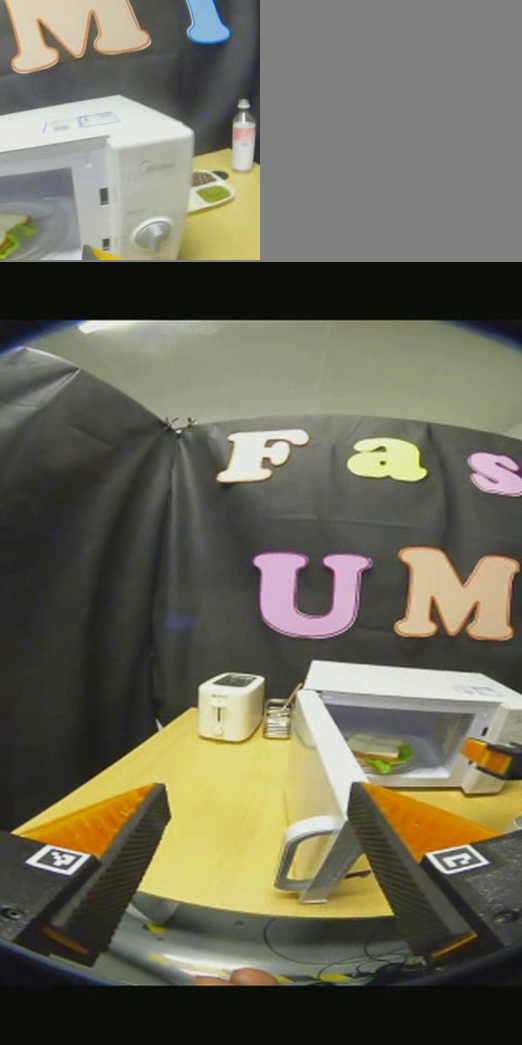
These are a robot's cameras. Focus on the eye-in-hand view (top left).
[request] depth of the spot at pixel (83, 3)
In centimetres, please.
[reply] 57.4
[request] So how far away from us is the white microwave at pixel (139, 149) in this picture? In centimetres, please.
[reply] 23.3
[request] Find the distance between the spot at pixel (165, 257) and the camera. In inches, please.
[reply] 11.3
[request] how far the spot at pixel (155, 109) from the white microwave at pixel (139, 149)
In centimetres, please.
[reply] 46.6
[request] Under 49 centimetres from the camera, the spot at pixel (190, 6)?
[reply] no
